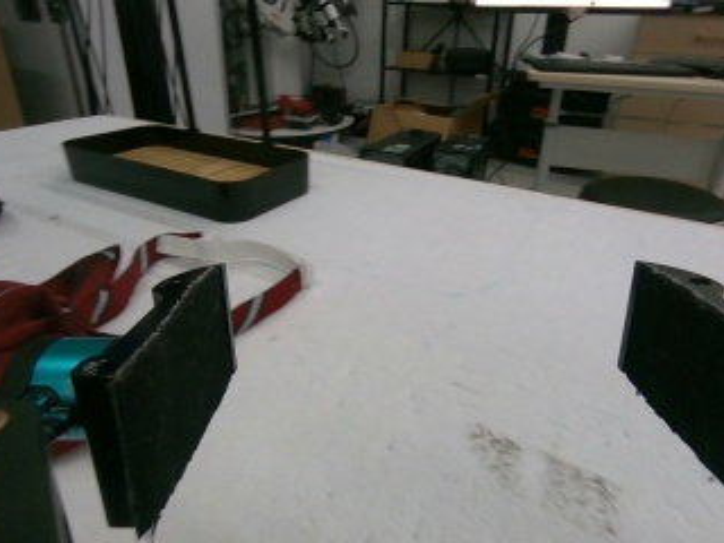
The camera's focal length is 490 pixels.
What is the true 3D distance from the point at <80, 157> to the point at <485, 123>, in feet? 9 feet.
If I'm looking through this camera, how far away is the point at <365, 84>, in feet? 11 feet.
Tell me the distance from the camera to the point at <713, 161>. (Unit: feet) 5 feet.
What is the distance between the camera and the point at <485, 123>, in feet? 9 feet.
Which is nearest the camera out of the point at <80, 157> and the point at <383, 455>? The point at <383, 455>.
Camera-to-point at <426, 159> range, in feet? 6 feet.
